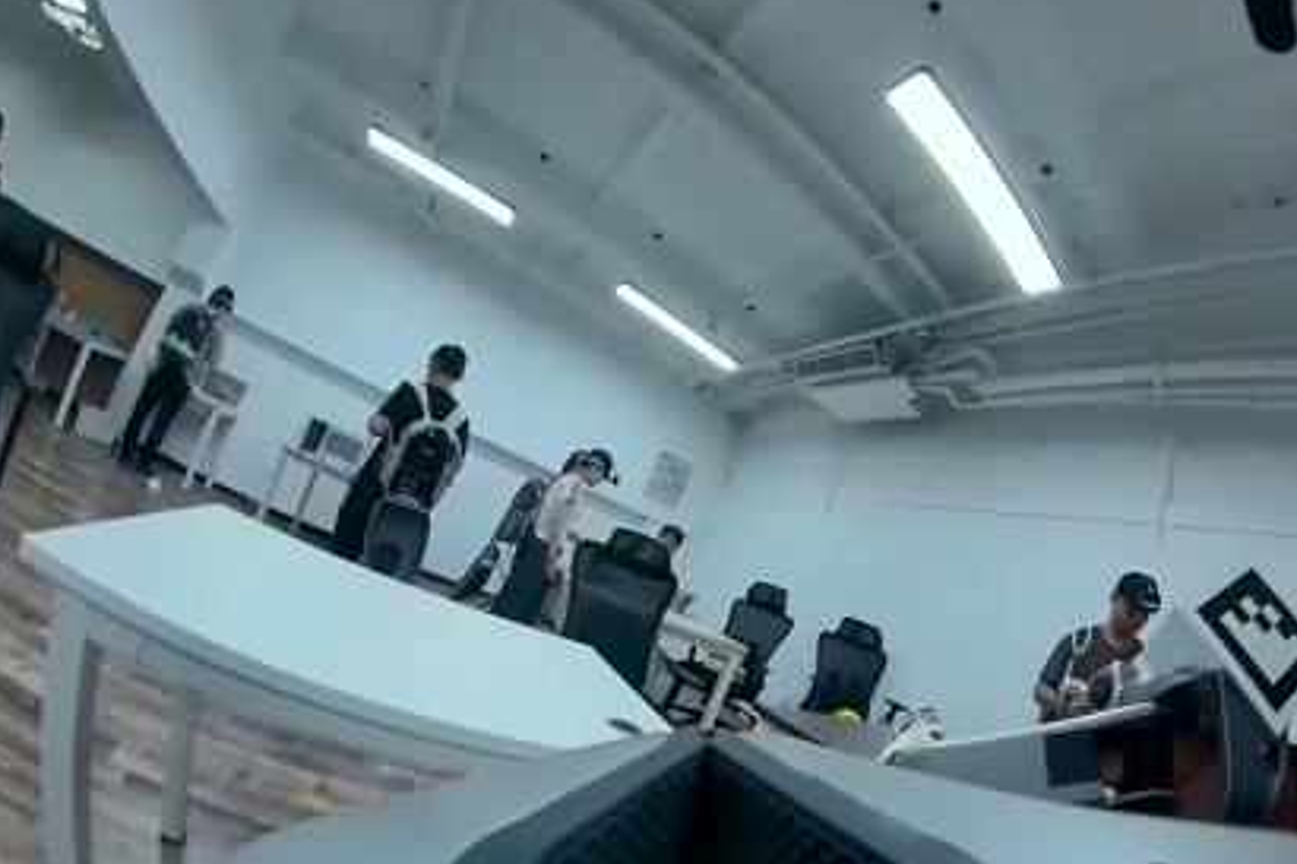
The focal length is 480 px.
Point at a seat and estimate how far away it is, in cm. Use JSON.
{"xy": [624, 587], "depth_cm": 211.1}
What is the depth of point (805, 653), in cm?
375.2
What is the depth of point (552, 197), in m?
3.378
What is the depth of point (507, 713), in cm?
56.8
